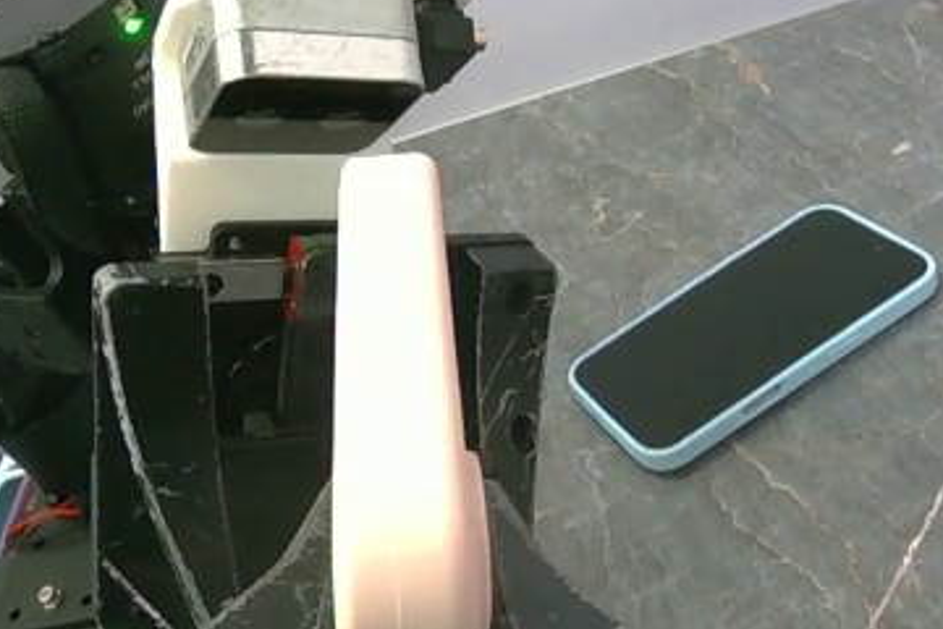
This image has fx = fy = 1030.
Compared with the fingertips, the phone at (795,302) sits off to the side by 15.5 cm right.
